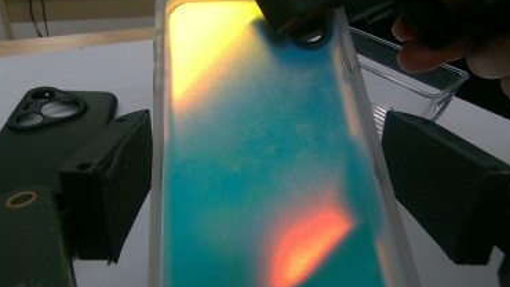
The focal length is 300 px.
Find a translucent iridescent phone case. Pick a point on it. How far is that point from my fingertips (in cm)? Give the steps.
Where the fingertips would meet: at (262, 129), depth ≈ 11.2 cm
Translucent iridescent phone case: at (273, 217), depth ≈ 8.5 cm
Forward = object depth − fingertip depth = 8.5 − 11.2 = -2.7 cm
Right of the fingertips ≈ 0.1 cm
Down from the fingertips ≈ 2.5 cm
Total distance = √(forward² + right² + down²) = √((-2.7)² + 0.1² + 2.5²) = 3.7 cm
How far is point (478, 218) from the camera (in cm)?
6.6
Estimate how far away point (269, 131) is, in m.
0.094
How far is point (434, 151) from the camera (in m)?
0.075
